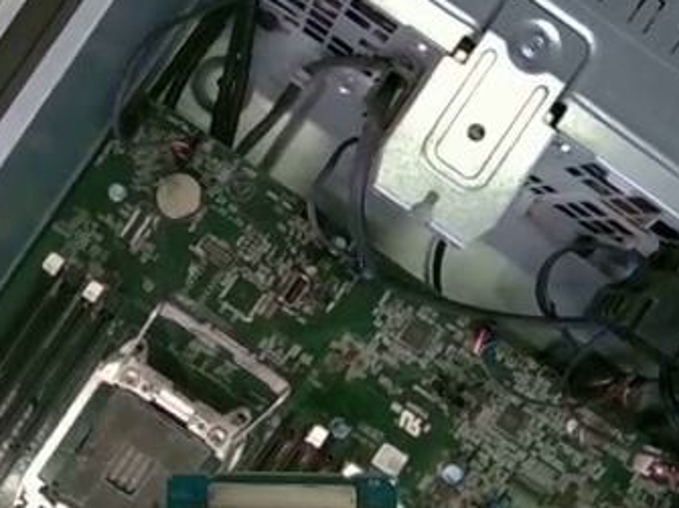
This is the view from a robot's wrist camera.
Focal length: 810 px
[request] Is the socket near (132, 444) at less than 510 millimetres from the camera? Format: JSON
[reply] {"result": true}
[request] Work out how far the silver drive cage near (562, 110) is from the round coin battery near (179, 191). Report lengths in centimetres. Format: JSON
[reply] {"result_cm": 15.8}
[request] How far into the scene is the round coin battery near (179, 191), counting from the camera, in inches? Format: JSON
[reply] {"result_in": 13.6}
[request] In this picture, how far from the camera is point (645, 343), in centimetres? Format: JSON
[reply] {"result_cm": 30.9}
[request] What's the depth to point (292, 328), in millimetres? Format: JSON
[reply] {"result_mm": 361}
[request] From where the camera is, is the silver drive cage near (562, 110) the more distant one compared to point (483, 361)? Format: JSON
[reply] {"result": false}
